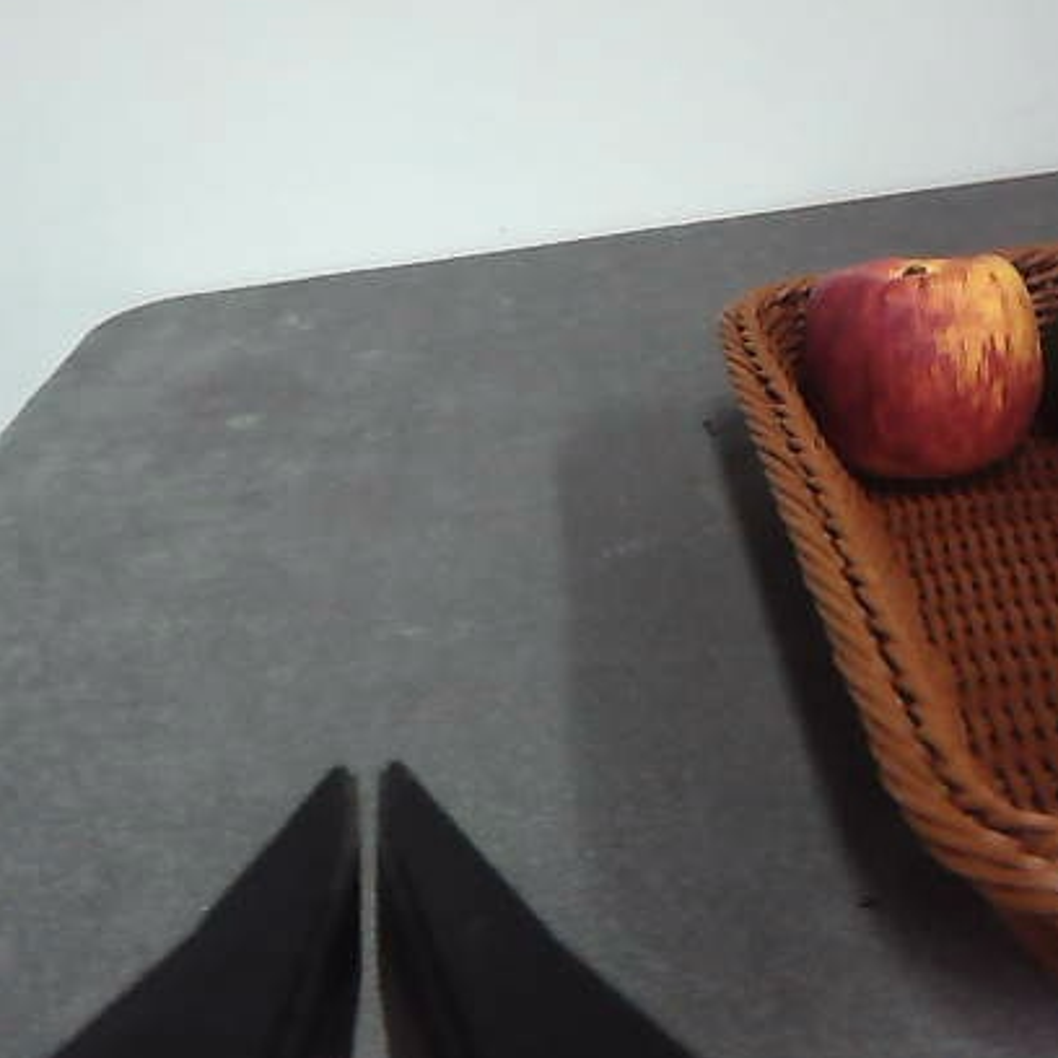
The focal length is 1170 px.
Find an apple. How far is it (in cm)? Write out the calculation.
Pixel: (924, 346)
Opposite edges: (918, 259), (925, 477)
Size in pixels = √((925 - 918)² + (477 - 259)²) = 218 px
True size ≈ 6.7 cm
Distance from the camera = focal length · true size / size in pixels = 1170 · 6.7 / 218 = 36.0 cm
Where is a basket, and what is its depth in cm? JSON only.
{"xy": [999, 605], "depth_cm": 32.6}
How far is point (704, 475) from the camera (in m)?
0.44
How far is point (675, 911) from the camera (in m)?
0.27
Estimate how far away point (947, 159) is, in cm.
67.1
